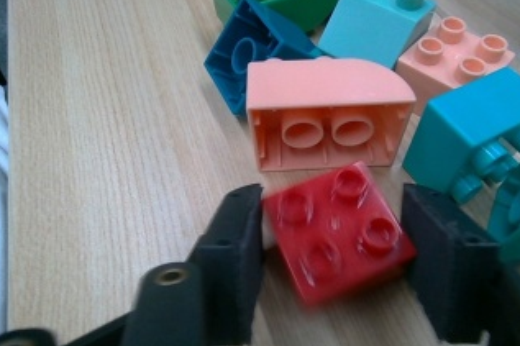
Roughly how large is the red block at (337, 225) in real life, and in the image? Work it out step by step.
Physical span ≈ 3.2 cm
Endpoints: (318, 178), (362, 287)
Span in the image = √((362 − 318)² + (287 − 178)²) = 118 px
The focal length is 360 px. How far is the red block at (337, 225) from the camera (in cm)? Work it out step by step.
Distance = focal length × physical span / span in the image = 360 × 3.2 / 118 = 9.8 cm
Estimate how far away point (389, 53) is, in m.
0.129
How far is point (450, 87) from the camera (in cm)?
12.1
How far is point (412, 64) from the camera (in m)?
0.126
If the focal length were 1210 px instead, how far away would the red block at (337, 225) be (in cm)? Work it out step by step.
Distance = focal length × physical span / span in the image = 1210 × 3.2 / 118 = 32.8 cm
